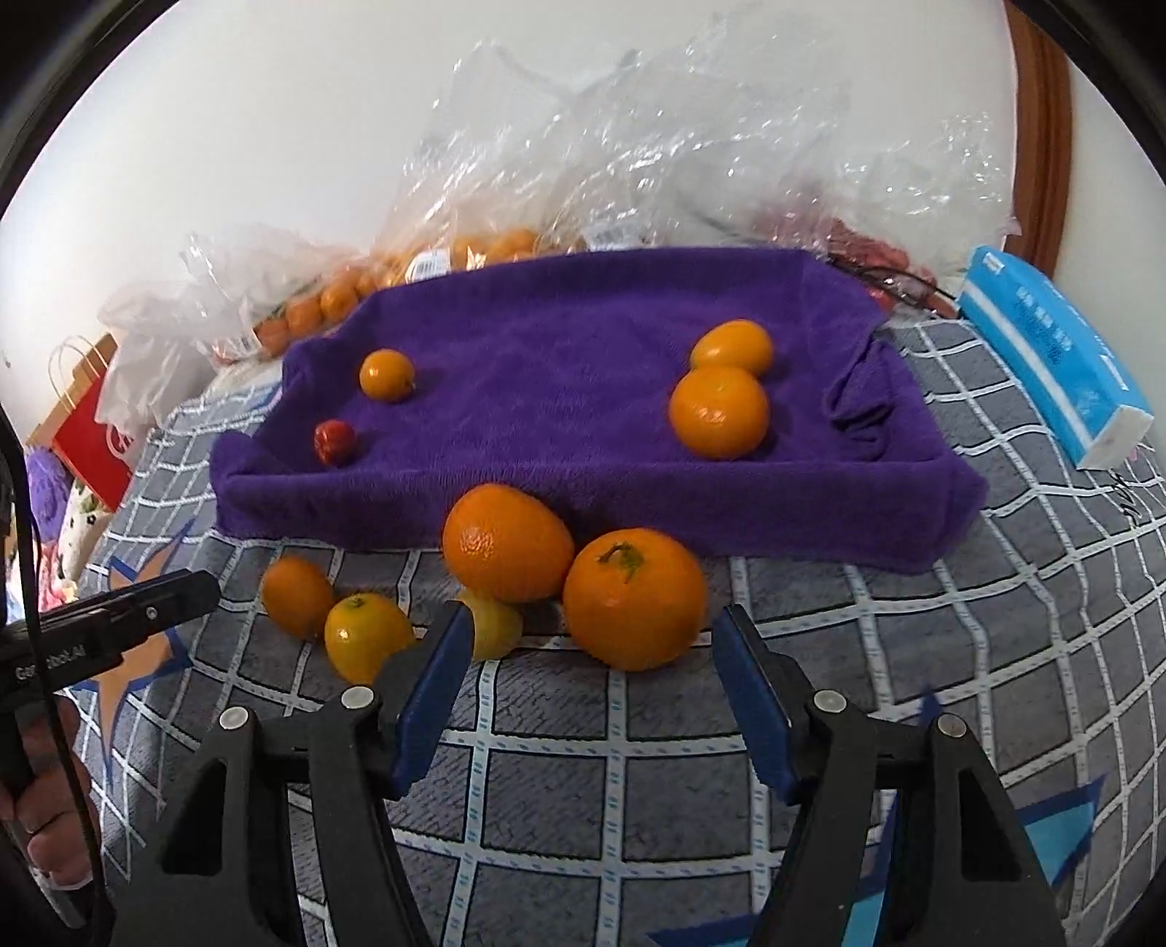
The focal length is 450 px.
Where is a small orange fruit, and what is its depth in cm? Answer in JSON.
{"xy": [718, 409], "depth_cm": 16.5}
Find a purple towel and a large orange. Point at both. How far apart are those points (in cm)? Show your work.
Purple towel: at (548, 366), depth ≈ 24.4 cm
Large orange: at (633, 596), depth ≈ 11.8 cm
Gap across the image ≈ 10.6 cm
Depth gap = 24.4 − 11.8 = 12.6 cm
Distance = √(gap across the image² + depth gap²) = √(10.6² + 12.6²) = 16.5 cm
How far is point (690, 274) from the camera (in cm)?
26.6
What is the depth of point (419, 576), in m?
0.169
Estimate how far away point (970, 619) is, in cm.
11.3
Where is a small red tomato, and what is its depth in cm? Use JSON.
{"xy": [334, 442], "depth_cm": 20.5}
